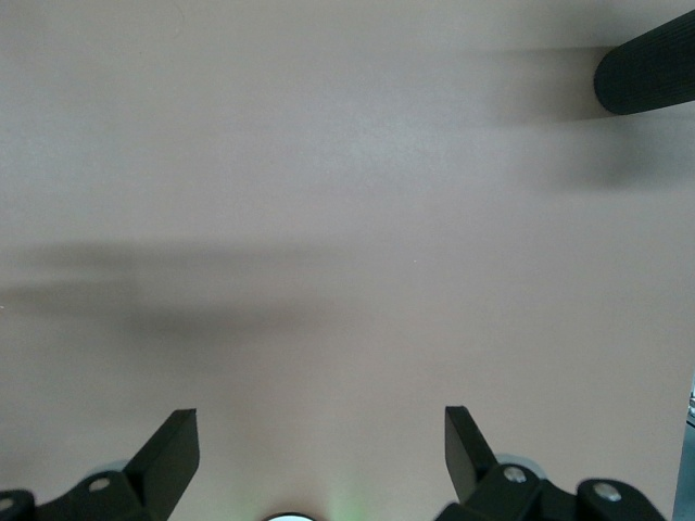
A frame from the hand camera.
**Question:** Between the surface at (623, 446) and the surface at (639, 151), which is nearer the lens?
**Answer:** surface at (639, 151)

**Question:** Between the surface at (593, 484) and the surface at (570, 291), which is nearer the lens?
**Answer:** surface at (593, 484)

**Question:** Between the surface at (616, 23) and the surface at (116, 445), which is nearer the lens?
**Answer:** surface at (616, 23)

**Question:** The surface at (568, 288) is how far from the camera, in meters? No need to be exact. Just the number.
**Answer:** 0.65

